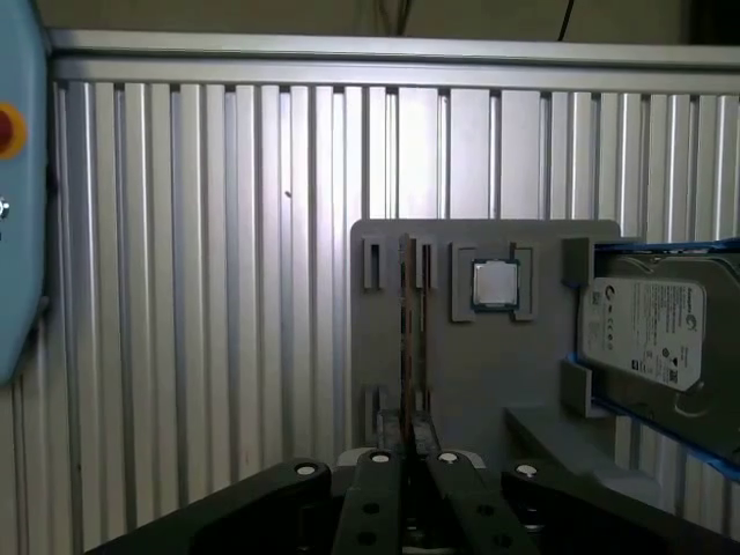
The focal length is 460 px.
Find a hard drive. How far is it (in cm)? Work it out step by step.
Location: (659, 309)
Opposite edges: (659, 245), (659, 428)
Apparent size = 428 - 245 = 183 px
Real size ≈ 10.5 cm
Distance = focal length · real size / apparent size = 460 · 10.5 / 183 = 26.4 cm
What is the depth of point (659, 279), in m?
0.256
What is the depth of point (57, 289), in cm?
33.2
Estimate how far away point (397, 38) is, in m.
0.334
